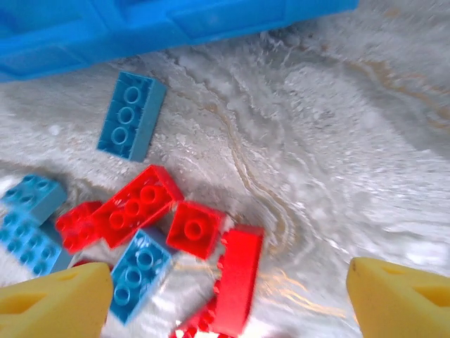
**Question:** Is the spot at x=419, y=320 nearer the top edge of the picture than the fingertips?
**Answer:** No.

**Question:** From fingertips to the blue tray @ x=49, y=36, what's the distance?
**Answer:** The distance separating the blue tray @ x=49, y=36 from the fingertips is 0.197 m.

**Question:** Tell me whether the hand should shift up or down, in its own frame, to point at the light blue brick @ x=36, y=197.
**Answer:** In the end effector's frame, pointing straight at the light blue brick @ x=36, y=197 requires the gripper to move down.

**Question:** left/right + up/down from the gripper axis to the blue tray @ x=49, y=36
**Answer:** The sideways and vertical offset from the gripper's axis to the blue tray @ x=49, y=36 is 0.120 m left and 0.074 m up.

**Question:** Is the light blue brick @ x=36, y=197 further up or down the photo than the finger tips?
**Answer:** The light blue brick @ x=36, y=197 is further up in the photo.

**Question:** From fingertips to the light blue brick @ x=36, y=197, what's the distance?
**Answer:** The distance separating the light blue brick @ x=36, y=197 from the fingertips is 0.196 m.

